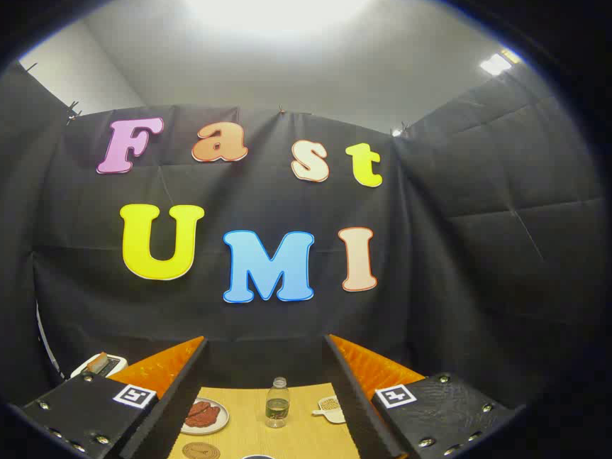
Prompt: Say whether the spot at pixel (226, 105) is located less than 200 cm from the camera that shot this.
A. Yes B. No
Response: A.

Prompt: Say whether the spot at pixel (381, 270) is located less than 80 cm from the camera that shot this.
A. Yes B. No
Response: B.

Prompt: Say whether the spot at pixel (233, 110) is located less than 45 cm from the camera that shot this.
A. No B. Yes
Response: A.

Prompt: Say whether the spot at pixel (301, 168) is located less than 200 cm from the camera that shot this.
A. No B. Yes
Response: B.

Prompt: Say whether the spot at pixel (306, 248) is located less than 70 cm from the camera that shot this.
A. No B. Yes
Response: A.

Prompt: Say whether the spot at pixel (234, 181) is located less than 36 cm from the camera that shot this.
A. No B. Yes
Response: A.

